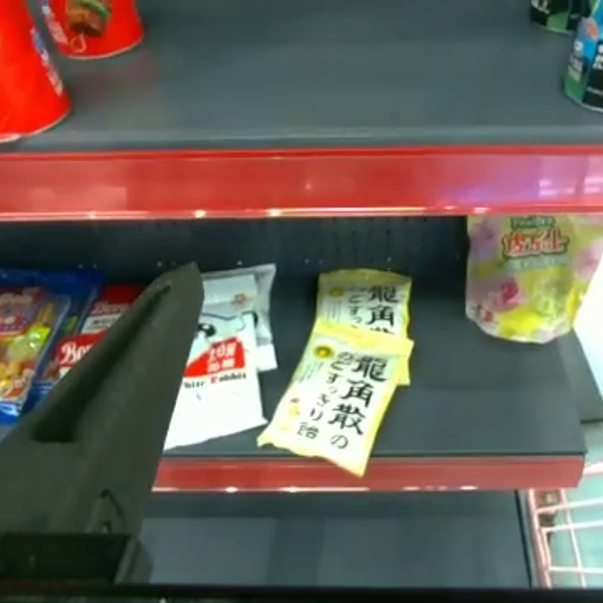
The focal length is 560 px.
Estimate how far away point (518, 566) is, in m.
0.93
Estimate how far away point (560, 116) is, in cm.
33.4
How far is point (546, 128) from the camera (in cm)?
32.4
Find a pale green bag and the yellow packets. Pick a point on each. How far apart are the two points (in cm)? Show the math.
Pale green bag: at (538, 267), depth ≈ 68.7 cm
Yellow packets: at (355, 377), depth ≈ 68.1 cm
Difference in the image plane ≈ 26.4 cm
Depth difference = 68.7 - 68.1 = 0.6 cm
Distance = √(difference in the image plane² + depth difference²) = √(26.4² + 0.6²) = 26.4 cm
